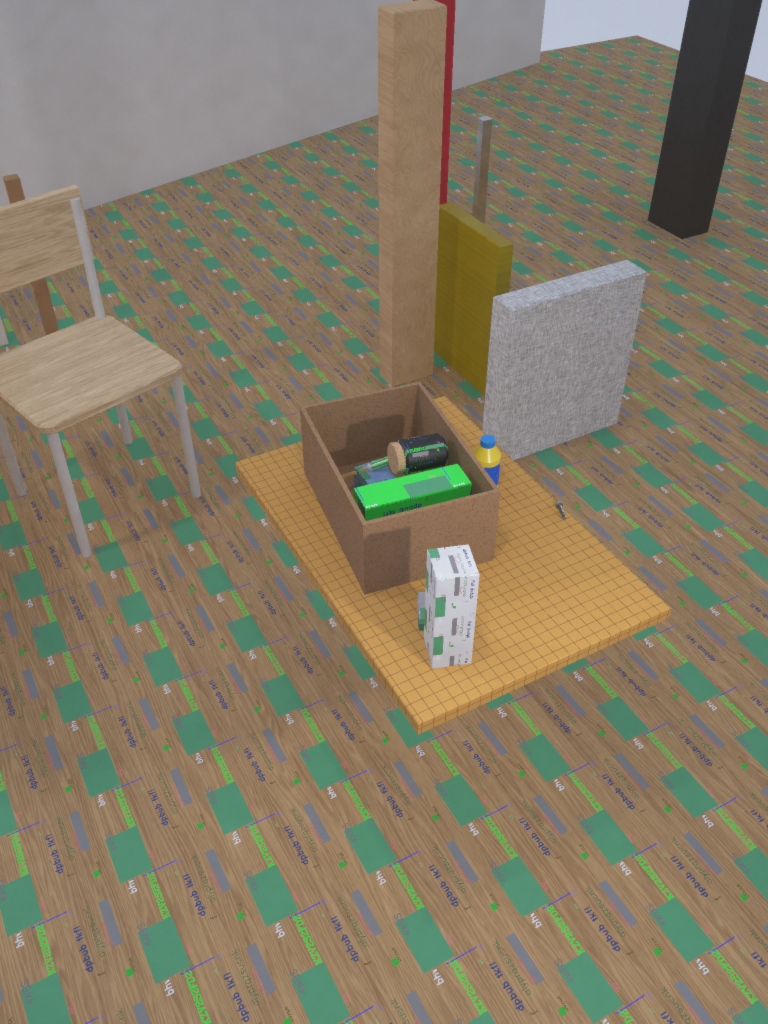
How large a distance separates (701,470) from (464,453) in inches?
57.71

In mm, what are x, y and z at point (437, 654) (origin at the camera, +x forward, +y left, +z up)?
(1562, -89, -237)

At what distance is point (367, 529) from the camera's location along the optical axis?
1615mm

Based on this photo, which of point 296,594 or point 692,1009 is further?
point 296,594

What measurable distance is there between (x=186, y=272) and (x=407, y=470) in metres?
2.563

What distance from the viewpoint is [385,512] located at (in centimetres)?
169.1

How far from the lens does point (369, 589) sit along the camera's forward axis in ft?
5.617

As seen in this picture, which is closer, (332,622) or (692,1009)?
(692,1009)

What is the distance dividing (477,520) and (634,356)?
2027 millimetres

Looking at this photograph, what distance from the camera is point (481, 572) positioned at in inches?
69.27

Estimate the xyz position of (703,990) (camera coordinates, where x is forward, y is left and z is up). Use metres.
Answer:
(1.774, -0.603, -0.904)

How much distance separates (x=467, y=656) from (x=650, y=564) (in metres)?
1.233

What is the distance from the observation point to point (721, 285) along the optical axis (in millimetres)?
3903

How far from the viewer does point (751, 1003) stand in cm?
175.6

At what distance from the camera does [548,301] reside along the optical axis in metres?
2.667

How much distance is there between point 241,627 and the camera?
8.102 feet

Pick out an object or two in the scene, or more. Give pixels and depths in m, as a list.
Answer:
- box (450, 605): 1.489 m
- jar (417, 454): 1.775 m

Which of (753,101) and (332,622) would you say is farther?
(753,101)
